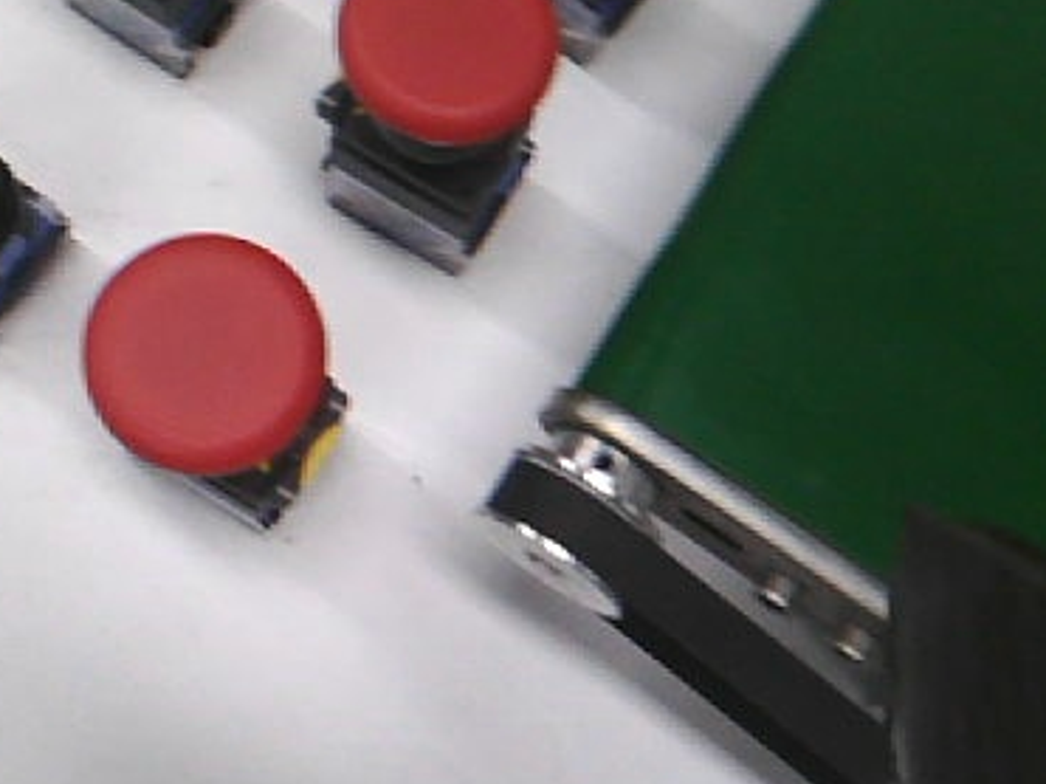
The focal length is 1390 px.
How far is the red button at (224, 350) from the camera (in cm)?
21.8
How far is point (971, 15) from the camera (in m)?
0.246
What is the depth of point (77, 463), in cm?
28.7
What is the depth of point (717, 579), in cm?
23.4
